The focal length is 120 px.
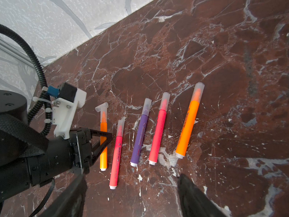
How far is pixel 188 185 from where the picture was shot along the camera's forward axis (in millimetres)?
82

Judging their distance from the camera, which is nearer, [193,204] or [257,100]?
[193,204]

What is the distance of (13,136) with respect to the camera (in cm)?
11.1

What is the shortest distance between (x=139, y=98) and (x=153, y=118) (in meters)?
0.063

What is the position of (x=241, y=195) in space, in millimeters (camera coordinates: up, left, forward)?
(-111, -130, 182)

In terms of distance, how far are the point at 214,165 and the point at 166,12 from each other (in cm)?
38.2

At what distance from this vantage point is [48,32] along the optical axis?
49.9cm

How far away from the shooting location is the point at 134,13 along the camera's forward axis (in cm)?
42.7

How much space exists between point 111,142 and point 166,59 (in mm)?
232

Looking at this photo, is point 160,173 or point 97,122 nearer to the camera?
point 160,173

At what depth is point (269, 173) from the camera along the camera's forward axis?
7.11 inches

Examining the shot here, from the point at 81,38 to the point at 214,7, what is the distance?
51.3 centimetres

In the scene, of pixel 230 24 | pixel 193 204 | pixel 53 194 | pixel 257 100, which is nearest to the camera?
pixel 193 204

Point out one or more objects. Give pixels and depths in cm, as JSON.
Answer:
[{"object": "pens", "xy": [139, 135], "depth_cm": 25.4}, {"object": "tabletop", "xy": [224, 56], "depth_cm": 25.6}]

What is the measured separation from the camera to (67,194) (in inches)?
2.63

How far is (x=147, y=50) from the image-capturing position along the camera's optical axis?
342mm

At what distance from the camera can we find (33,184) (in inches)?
5.62

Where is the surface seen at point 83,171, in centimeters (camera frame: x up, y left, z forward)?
(-9.5, 9.8, 18.4)
